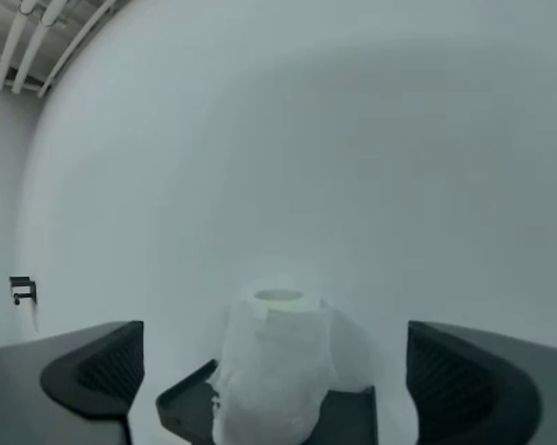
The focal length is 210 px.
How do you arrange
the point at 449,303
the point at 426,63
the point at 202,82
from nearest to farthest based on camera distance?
the point at 449,303 → the point at 426,63 → the point at 202,82

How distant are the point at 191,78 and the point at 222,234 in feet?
0.86

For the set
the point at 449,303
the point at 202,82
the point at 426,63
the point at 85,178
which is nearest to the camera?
the point at 449,303

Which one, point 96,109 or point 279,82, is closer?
point 279,82

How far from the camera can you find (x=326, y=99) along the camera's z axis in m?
0.20

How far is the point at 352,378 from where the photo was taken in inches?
6.15

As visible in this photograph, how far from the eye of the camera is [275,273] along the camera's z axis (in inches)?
7.65

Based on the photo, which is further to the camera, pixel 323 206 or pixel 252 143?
pixel 252 143

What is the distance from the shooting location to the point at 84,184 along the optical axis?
37.8cm

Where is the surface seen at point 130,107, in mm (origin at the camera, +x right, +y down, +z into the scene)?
(-301, -237, 342)

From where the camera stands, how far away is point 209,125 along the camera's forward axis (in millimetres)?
249

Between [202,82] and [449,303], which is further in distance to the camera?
[202,82]

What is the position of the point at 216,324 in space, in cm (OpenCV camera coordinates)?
(-6.7, 11.1, 20.9)

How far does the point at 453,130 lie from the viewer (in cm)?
15.4

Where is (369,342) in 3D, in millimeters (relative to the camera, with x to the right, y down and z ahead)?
(78, 102, 157)

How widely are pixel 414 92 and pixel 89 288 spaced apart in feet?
1.94

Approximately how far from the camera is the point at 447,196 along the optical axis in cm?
15.1

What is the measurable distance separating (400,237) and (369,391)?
139mm

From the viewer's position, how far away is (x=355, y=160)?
182 mm

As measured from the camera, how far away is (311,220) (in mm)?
189

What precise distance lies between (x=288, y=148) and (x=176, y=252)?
0.18 meters

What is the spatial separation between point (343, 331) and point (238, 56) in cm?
36.2

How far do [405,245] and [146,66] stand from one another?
1.871ft
